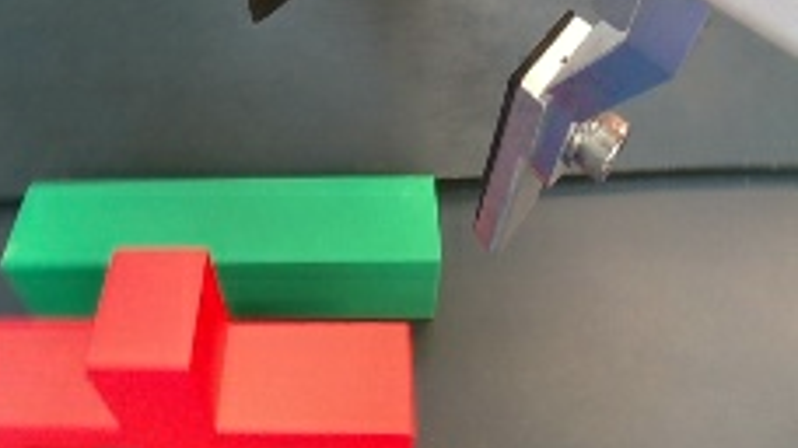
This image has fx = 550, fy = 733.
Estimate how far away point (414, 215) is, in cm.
25.2
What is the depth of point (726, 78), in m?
0.28
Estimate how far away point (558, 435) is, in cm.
23.6
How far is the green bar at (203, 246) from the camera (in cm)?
25.1
